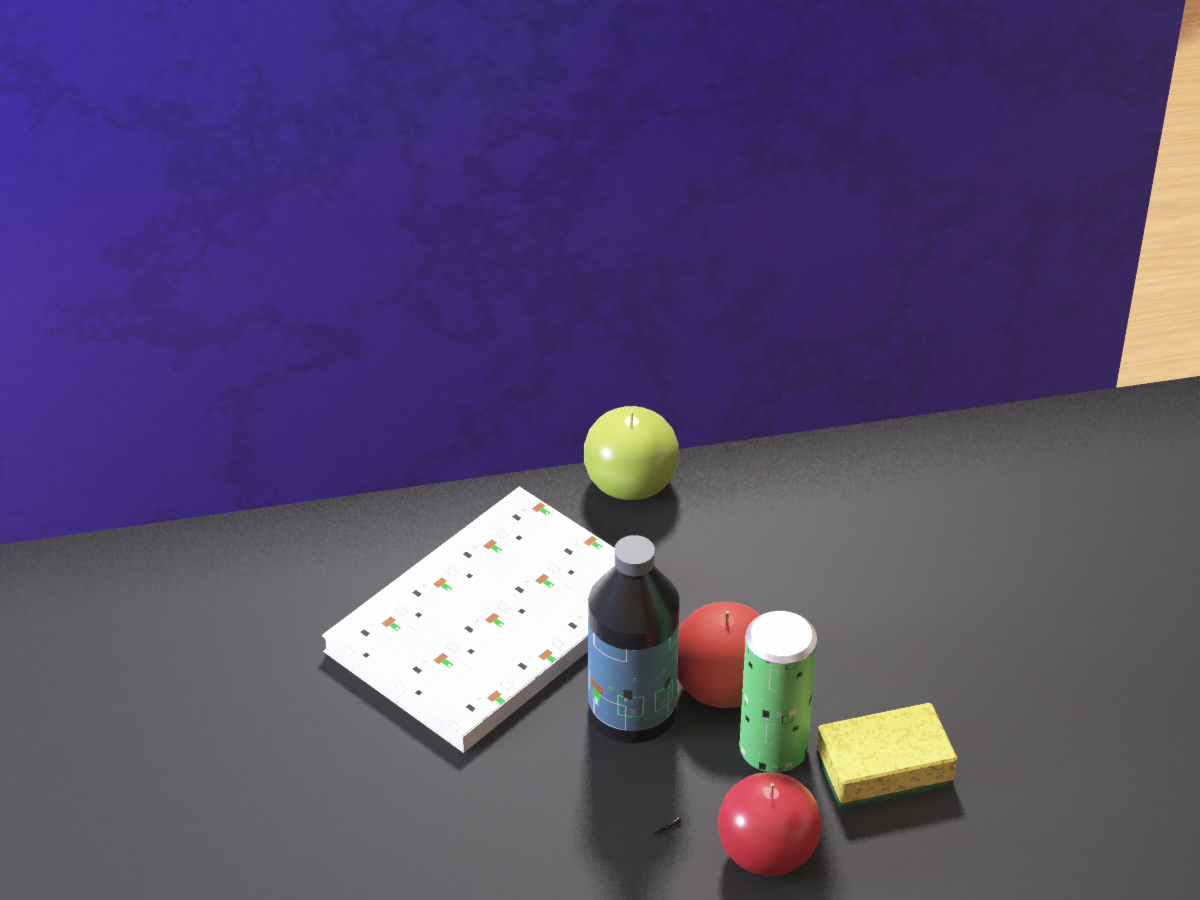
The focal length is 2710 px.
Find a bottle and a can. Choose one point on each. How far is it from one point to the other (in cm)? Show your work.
Bottle: at (633, 646), depth ≈ 204.2 cm
Can: at (777, 691), depth ≈ 202.8 cm
Offset across the image ≈ 11.2 cm
Depth offset = 204.2 − 202.8 = 1.4 cm
Total distance = √(offset across the image² + depth offset²) = √(11.2² + 1.4²) = 11.3 cm
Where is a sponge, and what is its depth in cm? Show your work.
Pixel: (886, 755)
Edge pixels: (823, 768), (949, 742)
Size in pixels = √((949 − 823)² + (768 − 742)²) = 129 px
True size ≈ 9.9 cm
Depth = focal length × true size ÷ size in pixels = 2710 × 9.9 ÷ 129 = 208.0 cm
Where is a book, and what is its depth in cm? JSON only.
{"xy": [479, 619], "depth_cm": 218.8}
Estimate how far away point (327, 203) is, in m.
2.462
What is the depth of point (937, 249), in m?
2.651
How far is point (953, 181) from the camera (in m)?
2.596
